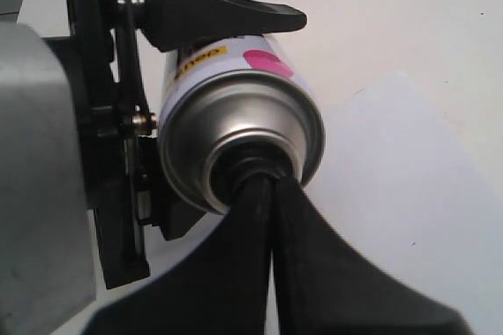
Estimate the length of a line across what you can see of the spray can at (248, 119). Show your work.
Actual span ≈ 5.4 cm
Edge pixels: (158, 142), (313, 104)
Apparent span = √((313 - 158)² + (142 - 104)²) = 160 px
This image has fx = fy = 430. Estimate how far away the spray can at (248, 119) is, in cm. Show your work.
Depth = focal length × actual span / apparent span = 430 × 5.4 / 160 = 14.5 cm
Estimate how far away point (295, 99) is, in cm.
14.7
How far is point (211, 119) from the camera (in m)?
0.138
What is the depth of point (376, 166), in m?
0.270
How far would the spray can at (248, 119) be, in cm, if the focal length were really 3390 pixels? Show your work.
Depth = focal length × actual span / apparent span = 3390 × 5.4 / 160 = 114.4 cm
